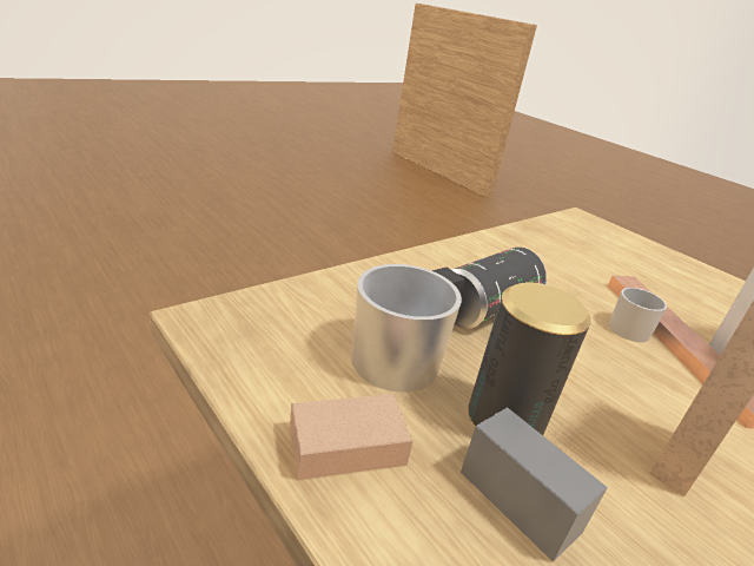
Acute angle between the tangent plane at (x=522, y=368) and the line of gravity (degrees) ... 0
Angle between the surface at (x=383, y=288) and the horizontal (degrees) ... 87
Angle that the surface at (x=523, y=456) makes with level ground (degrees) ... 1
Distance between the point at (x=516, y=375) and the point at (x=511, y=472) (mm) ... 70
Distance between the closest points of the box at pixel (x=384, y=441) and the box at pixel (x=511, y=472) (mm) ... 41
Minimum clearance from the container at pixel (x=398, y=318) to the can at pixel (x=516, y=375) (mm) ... 35
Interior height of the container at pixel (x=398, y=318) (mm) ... 79
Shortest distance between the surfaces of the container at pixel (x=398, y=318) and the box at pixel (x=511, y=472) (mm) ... 81
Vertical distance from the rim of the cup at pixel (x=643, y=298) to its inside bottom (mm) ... 42
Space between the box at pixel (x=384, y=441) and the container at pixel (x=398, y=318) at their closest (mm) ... 31
